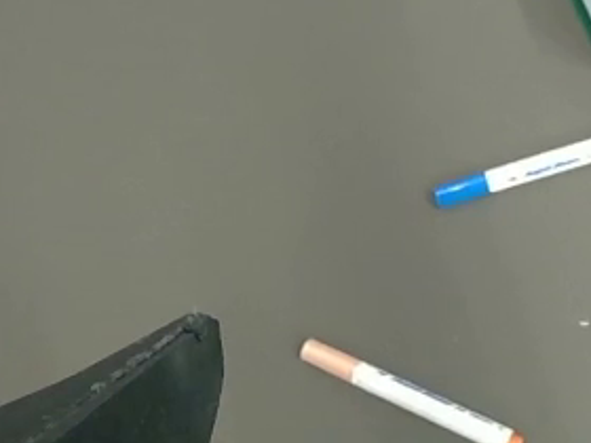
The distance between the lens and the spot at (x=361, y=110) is 48.2 cm.
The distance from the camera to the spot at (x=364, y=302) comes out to 44.5 cm.
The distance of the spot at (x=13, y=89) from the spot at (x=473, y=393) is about 33.6 cm.
